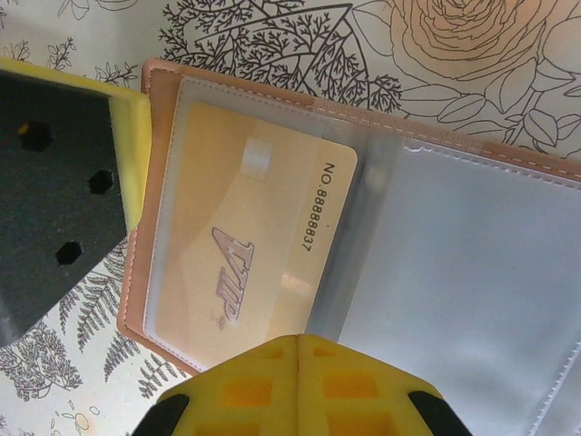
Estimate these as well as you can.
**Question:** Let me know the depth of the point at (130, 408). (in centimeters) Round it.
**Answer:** 16 cm.

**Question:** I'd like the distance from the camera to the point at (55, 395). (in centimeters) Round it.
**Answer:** 18 cm.

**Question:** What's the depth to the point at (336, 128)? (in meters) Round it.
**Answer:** 0.10 m.

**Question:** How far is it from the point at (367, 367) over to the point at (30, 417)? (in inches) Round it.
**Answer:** 8 in.

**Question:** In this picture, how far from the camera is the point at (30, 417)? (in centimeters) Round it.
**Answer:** 19 cm.

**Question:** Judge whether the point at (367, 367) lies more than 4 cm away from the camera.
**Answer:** Yes.

